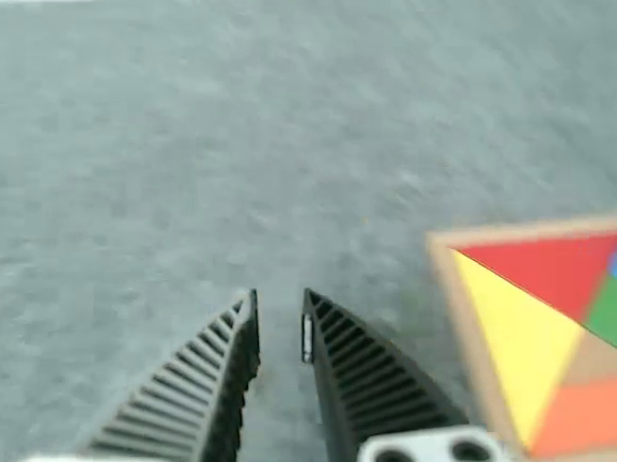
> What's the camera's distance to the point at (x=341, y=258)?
9.9 in
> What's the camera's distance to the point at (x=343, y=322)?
4.5 in
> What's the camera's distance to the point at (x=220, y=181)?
10.6 in
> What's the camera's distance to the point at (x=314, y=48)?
12.7 in
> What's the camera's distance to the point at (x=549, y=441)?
7.9 in
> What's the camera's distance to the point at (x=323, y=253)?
9.9 in
